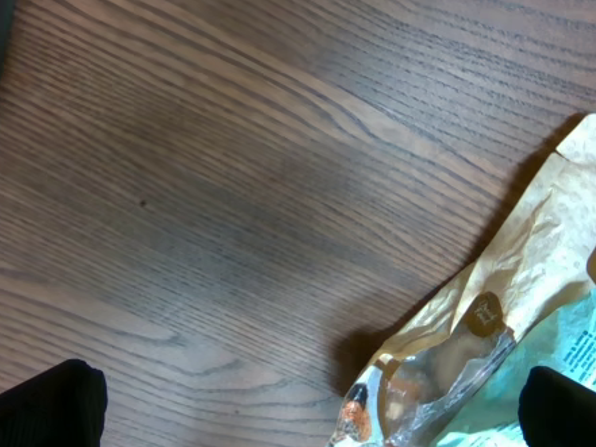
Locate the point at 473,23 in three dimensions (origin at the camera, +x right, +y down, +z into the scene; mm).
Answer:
(85, -97, 210)

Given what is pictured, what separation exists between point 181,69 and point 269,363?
0.170 m

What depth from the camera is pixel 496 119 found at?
0.726ft

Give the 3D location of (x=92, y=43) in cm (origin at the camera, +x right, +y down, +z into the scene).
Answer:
(-9.9, -8.7, 21.5)

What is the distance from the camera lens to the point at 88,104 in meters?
0.222

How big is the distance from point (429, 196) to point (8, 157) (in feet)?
0.724

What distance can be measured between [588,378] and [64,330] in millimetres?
277

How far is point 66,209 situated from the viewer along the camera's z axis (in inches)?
9.33

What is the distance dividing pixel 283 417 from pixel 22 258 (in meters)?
0.178

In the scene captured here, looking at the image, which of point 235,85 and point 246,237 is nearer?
point 235,85

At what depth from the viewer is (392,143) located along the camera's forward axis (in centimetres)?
22.5

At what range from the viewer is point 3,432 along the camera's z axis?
0.225 ft

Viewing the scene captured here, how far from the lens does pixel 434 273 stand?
24.3 cm

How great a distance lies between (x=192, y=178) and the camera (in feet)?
0.759

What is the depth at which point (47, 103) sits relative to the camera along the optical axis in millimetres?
222

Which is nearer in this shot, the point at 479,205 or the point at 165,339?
the point at 479,205

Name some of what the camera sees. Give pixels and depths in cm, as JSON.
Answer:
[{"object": "bag", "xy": [550, 297], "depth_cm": 20.4}]

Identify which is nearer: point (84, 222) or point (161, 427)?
point (84, 222)
